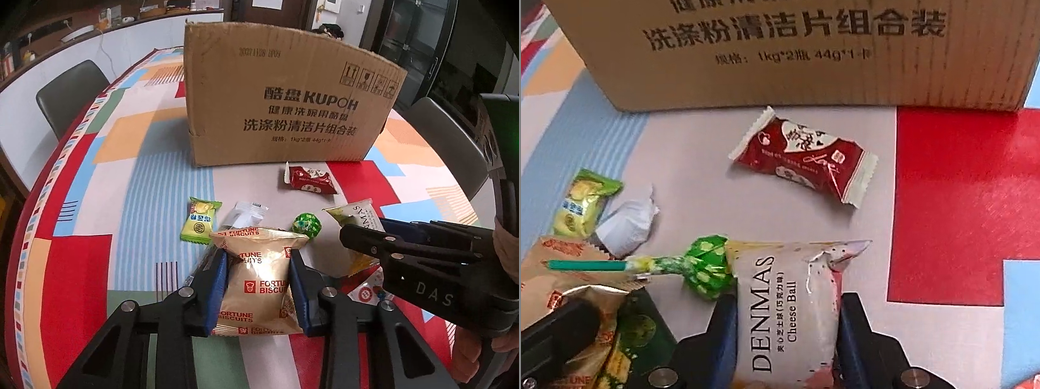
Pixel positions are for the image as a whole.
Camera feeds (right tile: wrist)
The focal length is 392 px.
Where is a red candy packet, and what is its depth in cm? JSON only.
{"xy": [804, 159], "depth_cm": 15.7}
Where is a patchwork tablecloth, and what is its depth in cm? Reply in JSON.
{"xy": [983, 206], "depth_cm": 14.9}
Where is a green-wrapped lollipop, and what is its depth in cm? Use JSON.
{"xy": [706, 266], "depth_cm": 14.0}
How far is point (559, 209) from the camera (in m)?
0.184
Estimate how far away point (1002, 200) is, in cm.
14.8
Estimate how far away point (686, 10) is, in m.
0.146
